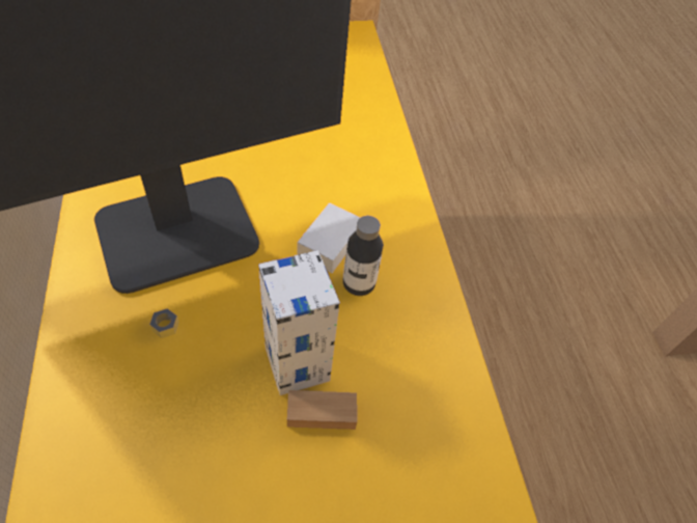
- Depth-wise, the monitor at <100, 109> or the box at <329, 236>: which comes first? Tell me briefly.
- The monitor is nearer.
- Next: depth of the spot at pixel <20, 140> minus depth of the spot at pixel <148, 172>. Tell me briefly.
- About -11.6 cm.
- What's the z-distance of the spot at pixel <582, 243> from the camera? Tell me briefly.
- Around 180.6 cm.
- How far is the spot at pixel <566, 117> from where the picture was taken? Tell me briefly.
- 216.4 cm.
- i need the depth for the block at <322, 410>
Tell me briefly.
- Approximately 69.3 cm.
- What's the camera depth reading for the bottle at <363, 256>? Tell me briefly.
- Looks like 75.1 cm.
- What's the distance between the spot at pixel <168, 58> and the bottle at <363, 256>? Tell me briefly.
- roughly 33.2 cm
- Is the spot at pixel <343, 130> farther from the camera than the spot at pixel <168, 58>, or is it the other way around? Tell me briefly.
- The spot at pixel <343, 130> is the farther one.
